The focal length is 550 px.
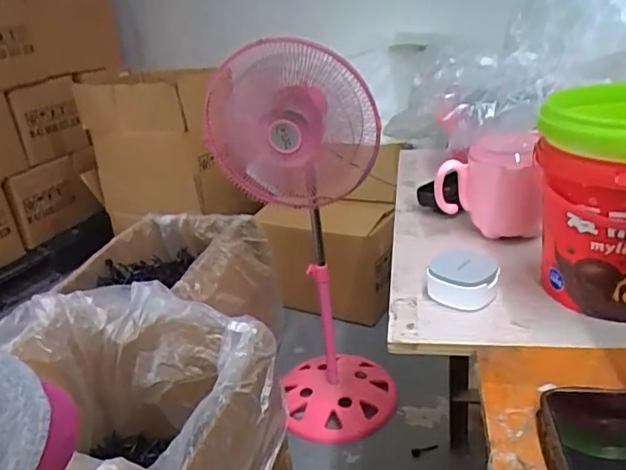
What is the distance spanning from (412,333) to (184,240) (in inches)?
42.74

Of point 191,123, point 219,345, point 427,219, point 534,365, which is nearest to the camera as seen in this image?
point 534,365

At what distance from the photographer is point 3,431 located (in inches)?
9.20

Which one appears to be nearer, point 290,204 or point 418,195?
point 418,195

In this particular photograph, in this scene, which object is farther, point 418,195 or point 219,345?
point 219,345

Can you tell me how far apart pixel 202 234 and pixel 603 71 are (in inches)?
39.27

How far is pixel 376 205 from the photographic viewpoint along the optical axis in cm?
159.7

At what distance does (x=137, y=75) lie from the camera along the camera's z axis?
228.9cm

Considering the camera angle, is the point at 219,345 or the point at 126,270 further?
the point at 126,270

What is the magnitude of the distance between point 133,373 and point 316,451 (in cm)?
50.6

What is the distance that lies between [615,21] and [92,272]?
3.585ft

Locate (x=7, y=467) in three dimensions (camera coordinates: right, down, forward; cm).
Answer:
(-12.8, 9.8, 23.0)

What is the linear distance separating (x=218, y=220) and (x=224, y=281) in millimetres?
230

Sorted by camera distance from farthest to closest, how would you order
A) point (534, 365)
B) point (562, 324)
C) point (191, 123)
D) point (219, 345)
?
point (191, 123), point (219, 345), point (562, 324), point (534, 365)

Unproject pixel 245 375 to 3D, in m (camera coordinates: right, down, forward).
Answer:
(-0.098, 0.204, 0.795)

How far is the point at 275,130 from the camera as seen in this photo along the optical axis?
1033 mm

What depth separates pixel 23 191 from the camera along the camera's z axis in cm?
227.6

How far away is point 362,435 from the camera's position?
127.7cm

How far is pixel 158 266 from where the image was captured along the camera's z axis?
4.515ft

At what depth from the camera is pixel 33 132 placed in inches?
88.89

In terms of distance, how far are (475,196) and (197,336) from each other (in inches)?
21.17

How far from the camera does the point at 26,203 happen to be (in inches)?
88.91

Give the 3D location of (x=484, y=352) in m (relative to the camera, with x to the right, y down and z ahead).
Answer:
(0.124, 0.085, 0.396)
